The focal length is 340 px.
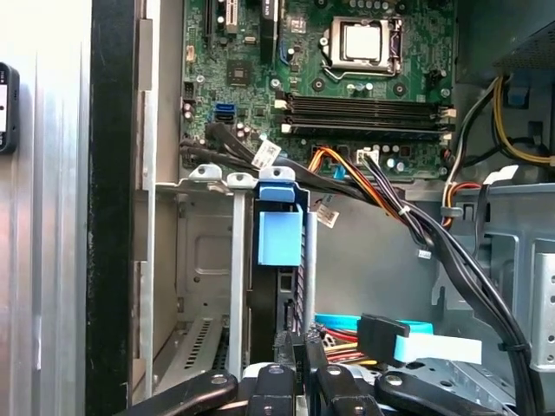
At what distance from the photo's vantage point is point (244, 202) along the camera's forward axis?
0.17m

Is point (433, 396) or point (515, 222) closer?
point (433, 396)

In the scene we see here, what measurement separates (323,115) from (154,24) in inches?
6.95

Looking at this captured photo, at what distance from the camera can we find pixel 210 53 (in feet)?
0.98

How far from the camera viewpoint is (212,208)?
0.32 m

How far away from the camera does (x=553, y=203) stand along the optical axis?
20.3 cm

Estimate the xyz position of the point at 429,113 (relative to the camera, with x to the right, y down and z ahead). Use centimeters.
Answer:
(13.6, -8.8, 30.5)

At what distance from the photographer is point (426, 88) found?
313 mm

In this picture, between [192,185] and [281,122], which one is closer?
[192,185]

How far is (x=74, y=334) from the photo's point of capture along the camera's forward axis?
0.31m

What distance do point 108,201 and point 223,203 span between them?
0.571 feet

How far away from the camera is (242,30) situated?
11.82 inches

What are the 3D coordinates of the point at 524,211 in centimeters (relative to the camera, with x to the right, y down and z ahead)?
(16.3, -0.1, 22.5)

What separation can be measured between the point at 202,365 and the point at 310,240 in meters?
0.11

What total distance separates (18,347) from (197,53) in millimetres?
313

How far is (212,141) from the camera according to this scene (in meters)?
0.29

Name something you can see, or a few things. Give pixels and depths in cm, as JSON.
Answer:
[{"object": "drive cage", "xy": [208, 252], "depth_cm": 31.7}, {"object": "motherboard", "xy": [348, 78], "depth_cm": 30.7}, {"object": "disk", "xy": [279, 239], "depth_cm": 16.6}]

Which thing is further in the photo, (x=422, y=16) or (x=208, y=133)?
(x=422, y=16)
